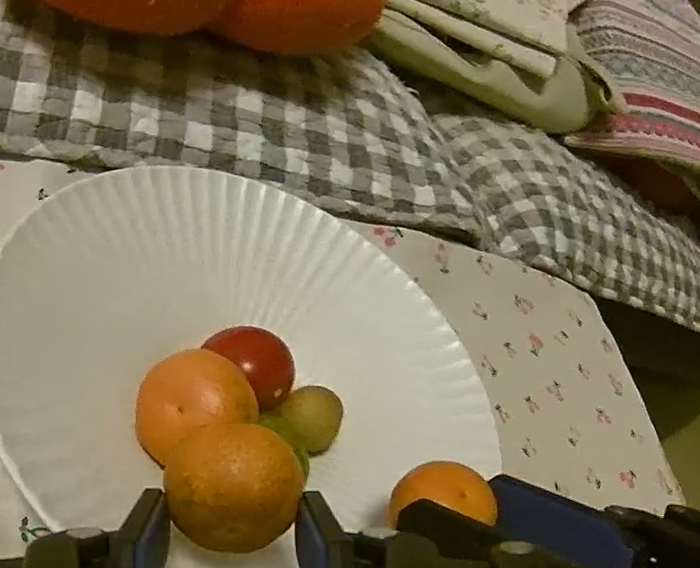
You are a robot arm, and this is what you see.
Find the depth of pixel (405, 561). (in centimetres) No need to be exact.
About 9 centimetres.
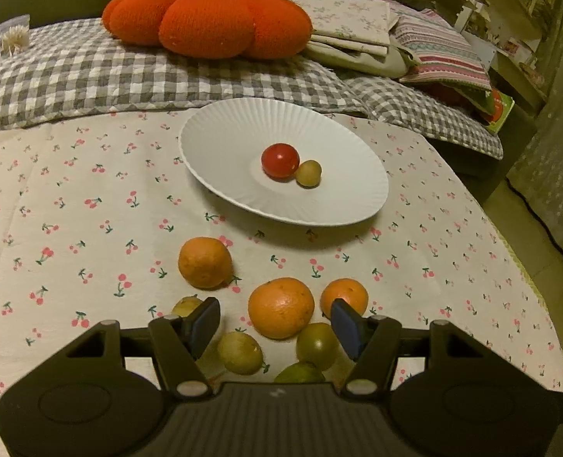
Find the depth of pixel (232, 175). (in centimetres) No need to be exact.
About 26 centimetres.
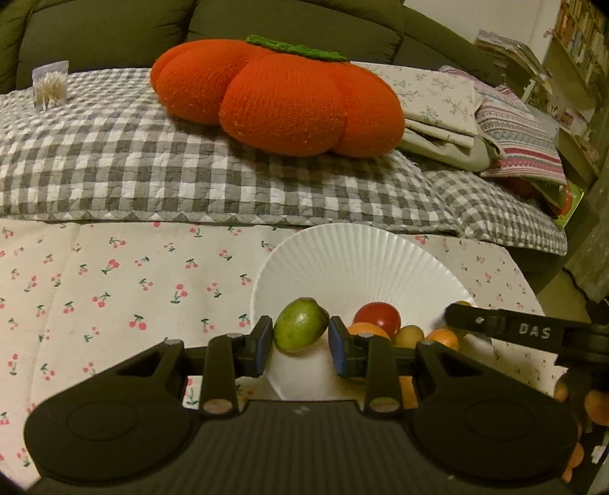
Find the depth of pixel (435, 104). (in centimetres) No need to be exact.
About 47 centimetres.
